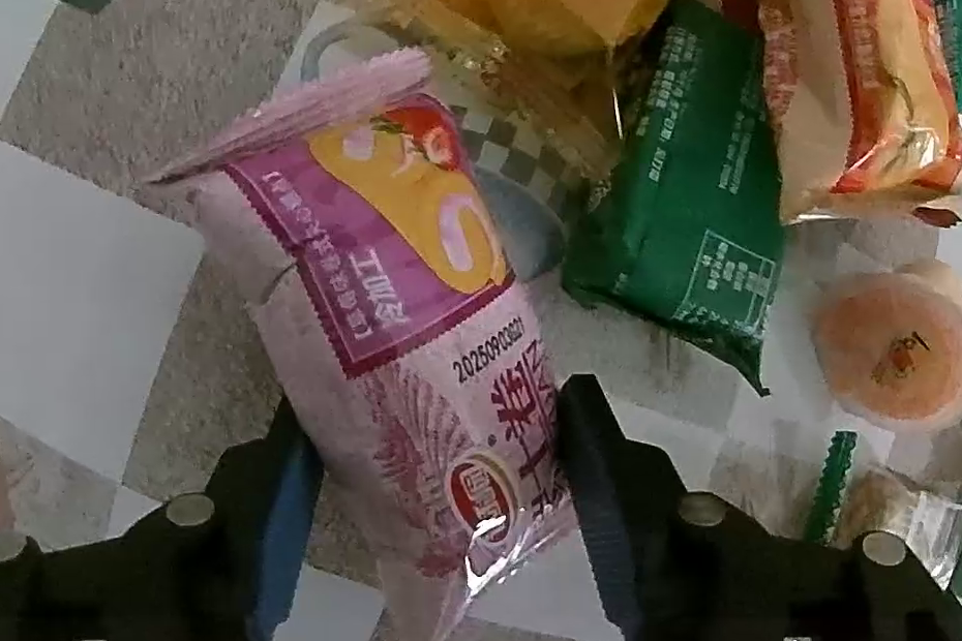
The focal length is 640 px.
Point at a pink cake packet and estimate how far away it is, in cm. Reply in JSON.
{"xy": [339, 206], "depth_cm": 9.2}
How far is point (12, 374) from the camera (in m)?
0.123
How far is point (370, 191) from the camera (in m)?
0.094
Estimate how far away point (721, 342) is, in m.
0.121
